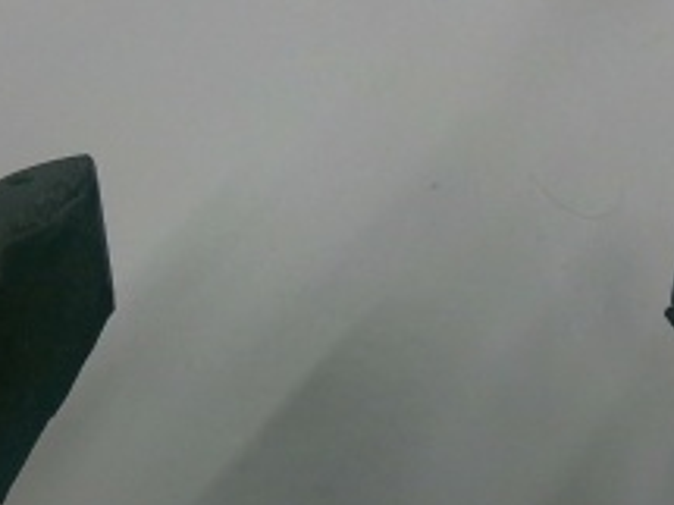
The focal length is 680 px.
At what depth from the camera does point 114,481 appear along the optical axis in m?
0.122

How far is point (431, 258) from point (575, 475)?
0.047m

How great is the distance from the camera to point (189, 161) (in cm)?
15.5

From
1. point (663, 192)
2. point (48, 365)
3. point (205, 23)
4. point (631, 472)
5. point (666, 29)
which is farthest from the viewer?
point (205, 23)

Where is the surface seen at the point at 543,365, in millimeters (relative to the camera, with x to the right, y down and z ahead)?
(37, 20, 121)

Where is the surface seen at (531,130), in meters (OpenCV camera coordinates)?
(0.042, -0.027, 0.146)

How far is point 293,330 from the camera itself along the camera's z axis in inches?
5.16

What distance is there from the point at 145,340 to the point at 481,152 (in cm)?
7.9

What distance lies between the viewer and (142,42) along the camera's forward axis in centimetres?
17.8

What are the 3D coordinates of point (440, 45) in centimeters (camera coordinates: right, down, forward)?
(2.5, -5.0, 16.2)

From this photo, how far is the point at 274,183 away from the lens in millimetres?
149

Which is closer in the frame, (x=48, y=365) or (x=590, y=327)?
(x=48, y=365)

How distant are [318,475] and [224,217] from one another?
0.058m

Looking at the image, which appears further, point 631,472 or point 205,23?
point 205,23

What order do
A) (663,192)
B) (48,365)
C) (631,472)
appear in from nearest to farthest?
(48,365) → (631,472) → (663,192)

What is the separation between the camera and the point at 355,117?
0.155 meters

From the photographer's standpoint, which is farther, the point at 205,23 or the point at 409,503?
the point at 205,23

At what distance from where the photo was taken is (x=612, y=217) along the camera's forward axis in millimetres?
133

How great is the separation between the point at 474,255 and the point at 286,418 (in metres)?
0.047

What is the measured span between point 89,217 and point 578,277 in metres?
0.087

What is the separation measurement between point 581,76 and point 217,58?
3.47 inches

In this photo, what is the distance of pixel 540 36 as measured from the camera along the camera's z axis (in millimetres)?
159

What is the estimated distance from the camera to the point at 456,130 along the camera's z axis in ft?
0.489
